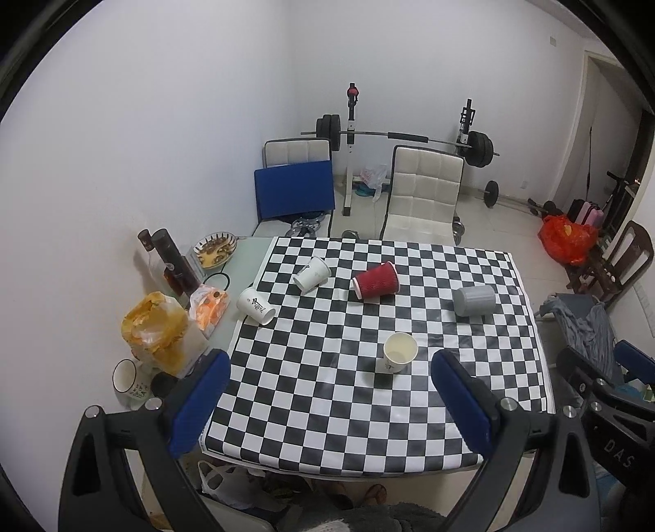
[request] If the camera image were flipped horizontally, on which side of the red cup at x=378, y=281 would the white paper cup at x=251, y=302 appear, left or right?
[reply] right
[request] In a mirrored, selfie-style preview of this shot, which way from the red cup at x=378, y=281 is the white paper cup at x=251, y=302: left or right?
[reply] right
